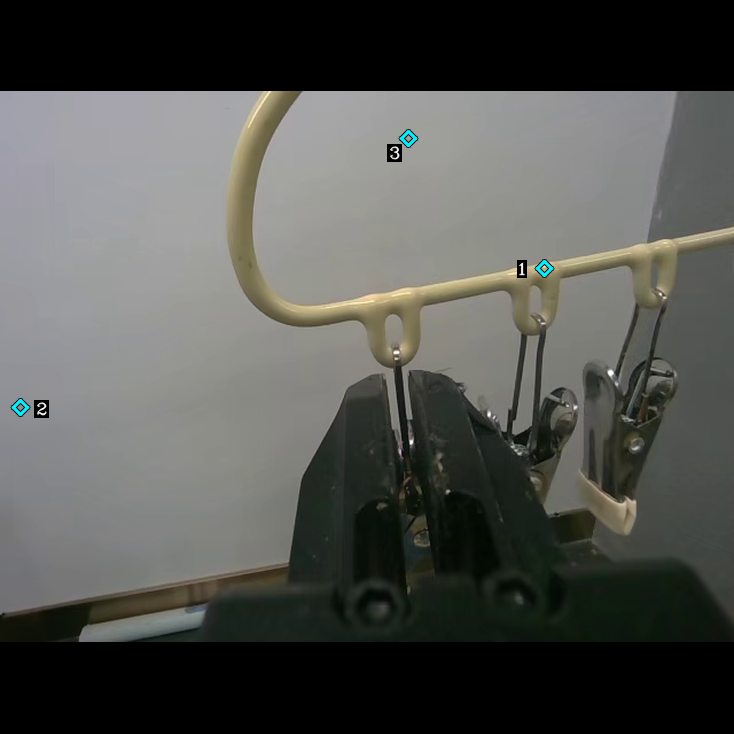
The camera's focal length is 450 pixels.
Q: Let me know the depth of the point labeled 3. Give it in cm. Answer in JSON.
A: {"answer_cm": 69.2}
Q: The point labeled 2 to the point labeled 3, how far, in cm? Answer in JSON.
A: {"answer_cm": 75.9}
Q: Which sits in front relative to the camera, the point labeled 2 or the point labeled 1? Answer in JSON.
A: {"answer": "point labeled 1"}
